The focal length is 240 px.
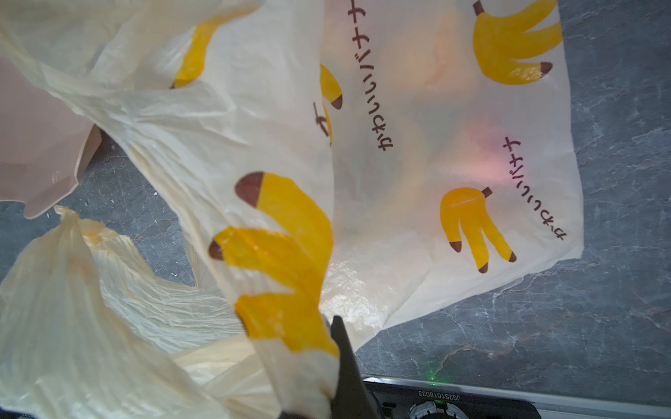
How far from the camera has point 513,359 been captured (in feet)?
0.809

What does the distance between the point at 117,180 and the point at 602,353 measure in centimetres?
57.1

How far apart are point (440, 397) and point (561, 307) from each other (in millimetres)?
163

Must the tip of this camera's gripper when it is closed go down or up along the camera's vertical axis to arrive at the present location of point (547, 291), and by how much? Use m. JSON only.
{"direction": "down", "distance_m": 0.032}

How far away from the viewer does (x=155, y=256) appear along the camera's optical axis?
1.040 ft

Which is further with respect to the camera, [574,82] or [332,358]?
[574,82]

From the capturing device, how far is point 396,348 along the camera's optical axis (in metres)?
0.283

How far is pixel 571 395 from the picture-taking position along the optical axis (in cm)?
24.0

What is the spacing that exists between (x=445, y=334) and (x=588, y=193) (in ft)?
0.598

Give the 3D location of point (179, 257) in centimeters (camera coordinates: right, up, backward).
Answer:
(-19.8, -7.0, -30.9)

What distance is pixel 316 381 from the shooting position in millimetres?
63

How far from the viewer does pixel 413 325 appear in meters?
0.266

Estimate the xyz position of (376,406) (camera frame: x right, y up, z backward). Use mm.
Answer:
(58, -239, -291)

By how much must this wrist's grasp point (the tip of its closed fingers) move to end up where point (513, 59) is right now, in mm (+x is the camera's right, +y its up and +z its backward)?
(132, 145, -73)

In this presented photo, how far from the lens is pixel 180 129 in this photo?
7.3 cm

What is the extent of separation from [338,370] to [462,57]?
0.201 m

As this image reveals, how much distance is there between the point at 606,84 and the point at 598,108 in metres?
0.017

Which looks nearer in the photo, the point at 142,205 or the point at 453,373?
the point at 453,373

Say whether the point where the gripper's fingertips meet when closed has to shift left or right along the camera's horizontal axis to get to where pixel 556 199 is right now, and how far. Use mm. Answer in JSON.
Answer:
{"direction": "right", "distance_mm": 175}

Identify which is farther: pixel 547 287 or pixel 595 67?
pixel 547 287

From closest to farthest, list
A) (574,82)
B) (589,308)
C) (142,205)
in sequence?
(574,82), (589,308), (142,205)

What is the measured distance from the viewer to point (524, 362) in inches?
9.63

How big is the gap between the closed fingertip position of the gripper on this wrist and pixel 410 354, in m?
0.241

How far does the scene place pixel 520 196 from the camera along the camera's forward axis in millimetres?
181

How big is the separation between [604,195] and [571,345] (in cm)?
14.3

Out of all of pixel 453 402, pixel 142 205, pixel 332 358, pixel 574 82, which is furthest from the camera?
pixel 142 205

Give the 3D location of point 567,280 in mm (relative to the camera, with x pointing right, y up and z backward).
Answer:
(226, -71, -223)
